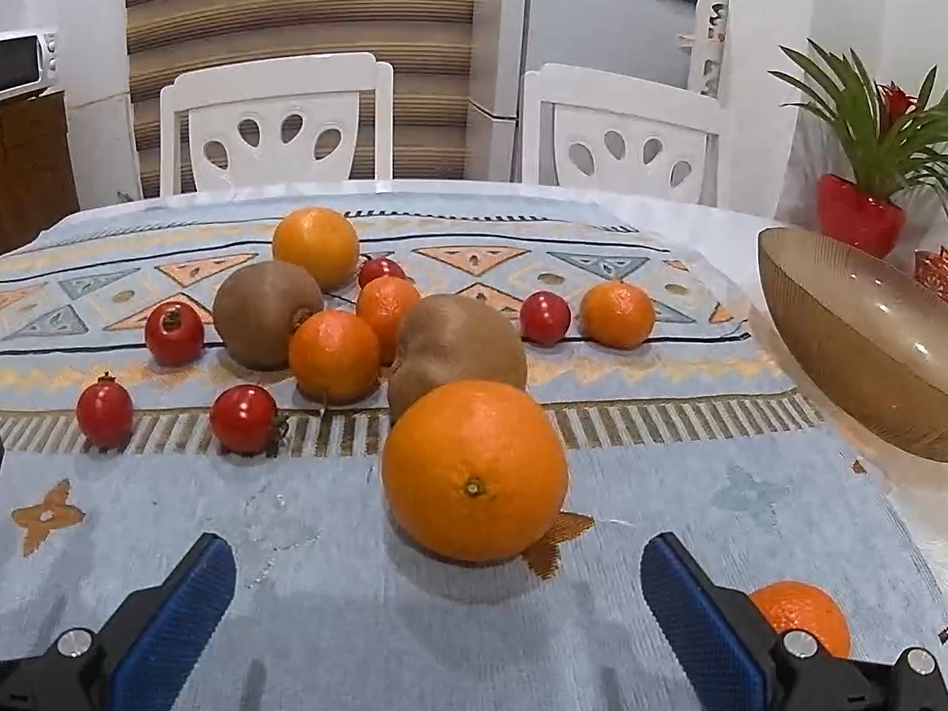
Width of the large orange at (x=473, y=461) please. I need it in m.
Edge to edge, the large orange at (x=473, y=461) spans 0.056 m.
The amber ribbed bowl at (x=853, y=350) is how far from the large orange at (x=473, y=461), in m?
The segment joining the large orange at (x=473, y=461) and the amber ribbed bowl at (x=853, y=350) has a length of 0.229 m.
